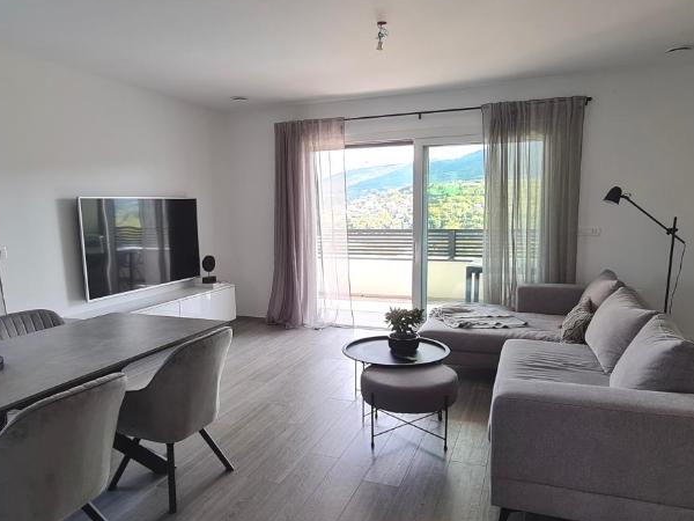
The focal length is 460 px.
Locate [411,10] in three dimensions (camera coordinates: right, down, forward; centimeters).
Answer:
(41, -154, 291)

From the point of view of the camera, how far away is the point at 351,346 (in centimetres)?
317

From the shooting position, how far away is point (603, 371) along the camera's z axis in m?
2.65

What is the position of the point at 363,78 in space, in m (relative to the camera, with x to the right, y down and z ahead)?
(0.17, -1.71, 4.41)

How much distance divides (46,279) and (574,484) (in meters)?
4.01

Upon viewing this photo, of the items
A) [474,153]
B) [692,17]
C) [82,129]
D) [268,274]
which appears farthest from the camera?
[268,274]

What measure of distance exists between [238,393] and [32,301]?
70.9 inches

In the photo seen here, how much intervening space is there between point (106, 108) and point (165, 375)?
3.32 metres

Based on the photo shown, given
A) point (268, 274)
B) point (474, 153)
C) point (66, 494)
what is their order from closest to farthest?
1. point (66, 494)
2. point (474, 153)
3. point (268, 274)

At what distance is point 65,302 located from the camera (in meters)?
3.95

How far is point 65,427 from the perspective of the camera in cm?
153

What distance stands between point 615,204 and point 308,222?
129 inches

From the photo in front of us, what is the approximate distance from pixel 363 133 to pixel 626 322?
11.6 feet

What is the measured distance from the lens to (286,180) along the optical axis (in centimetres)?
551

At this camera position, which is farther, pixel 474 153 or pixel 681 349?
pixel 474 153

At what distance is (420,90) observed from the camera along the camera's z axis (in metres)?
4.90

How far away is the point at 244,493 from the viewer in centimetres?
229

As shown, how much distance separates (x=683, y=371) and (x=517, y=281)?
279 centimetres

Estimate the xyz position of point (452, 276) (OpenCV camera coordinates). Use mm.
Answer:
(1230, 192, 5208)

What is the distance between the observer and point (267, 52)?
12.1 ft

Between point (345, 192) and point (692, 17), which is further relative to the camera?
point (345, 192)

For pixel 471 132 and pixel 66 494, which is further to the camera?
pixel 471 132

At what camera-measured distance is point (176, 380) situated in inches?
81.9
